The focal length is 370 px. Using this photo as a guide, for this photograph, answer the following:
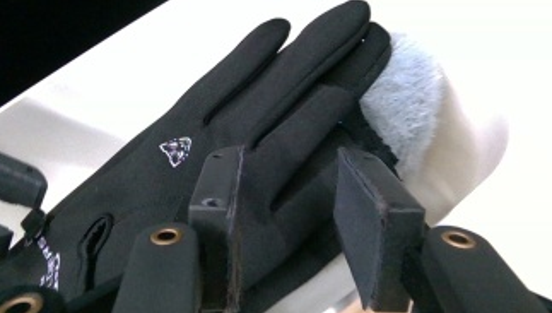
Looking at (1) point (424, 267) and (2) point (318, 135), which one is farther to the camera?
(2) point (318, 135)

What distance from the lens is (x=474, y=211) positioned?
21.6cm

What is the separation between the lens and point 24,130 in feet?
0.76

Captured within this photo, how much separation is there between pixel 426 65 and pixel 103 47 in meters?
0.19

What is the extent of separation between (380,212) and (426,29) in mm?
265

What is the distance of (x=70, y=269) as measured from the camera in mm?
146

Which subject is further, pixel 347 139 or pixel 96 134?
pixel 96 134

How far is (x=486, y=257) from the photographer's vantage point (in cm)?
6.4

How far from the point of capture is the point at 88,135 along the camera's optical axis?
0.841ft

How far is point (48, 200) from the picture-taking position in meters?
0.27

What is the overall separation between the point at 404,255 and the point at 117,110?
234mm

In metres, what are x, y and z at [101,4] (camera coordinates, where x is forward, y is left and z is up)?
(0.473, 0.232, 0.202)

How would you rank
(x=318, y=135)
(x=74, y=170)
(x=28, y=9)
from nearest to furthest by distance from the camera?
(x=318, y=135) < (x=74, y=170) < (x=28, y=9)

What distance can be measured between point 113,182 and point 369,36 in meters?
0.13

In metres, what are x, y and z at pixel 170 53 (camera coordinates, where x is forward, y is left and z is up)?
(0.249, 0.073, 0.070)

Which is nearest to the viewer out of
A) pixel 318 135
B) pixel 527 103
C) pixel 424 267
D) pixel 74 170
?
pixel 424 267

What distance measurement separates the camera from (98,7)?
47.4cm

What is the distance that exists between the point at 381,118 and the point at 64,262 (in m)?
0.15

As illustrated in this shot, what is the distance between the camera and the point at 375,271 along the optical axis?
3.04 inches

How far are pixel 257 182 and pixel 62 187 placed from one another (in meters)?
0.20

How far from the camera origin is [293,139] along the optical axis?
14.1 centimetres

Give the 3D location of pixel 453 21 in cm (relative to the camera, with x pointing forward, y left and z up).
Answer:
(29.2, -13.6, 10.4)

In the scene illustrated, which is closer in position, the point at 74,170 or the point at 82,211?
the point at 82,211
